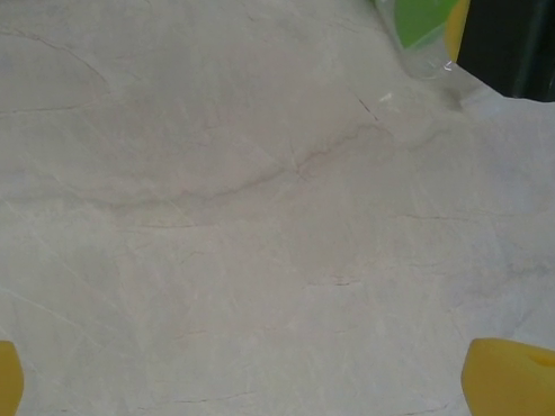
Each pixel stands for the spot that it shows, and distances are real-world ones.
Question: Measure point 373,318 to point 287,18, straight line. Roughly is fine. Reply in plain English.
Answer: The straight-line distance between point 373,318 and point 287,18 is 19 cm.

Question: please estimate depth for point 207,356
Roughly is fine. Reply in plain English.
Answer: In camera coordinates, point 207,356 has a depth of 23 cm.

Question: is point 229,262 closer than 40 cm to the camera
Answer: Yes.

